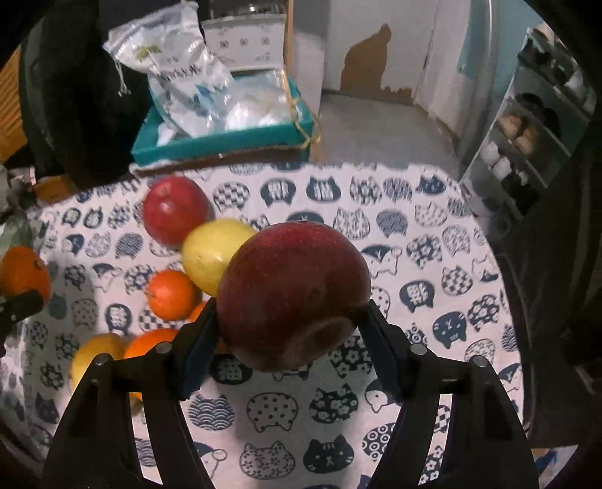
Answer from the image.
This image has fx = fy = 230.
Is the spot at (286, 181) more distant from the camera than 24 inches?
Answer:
No
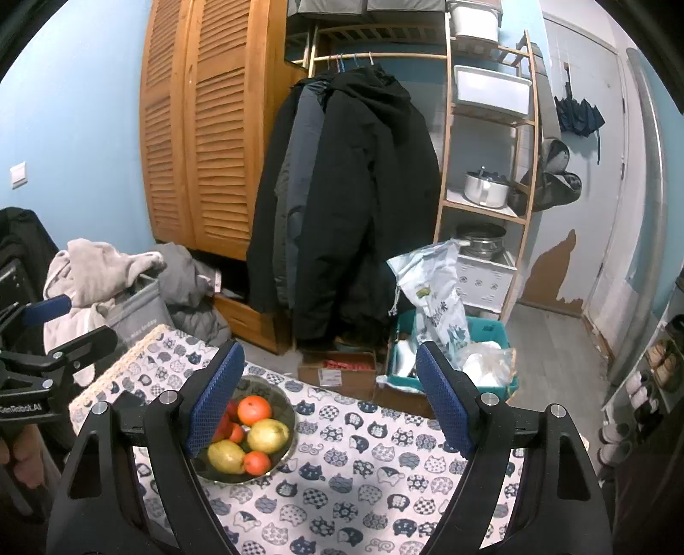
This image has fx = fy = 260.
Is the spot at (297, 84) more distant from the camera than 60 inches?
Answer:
No
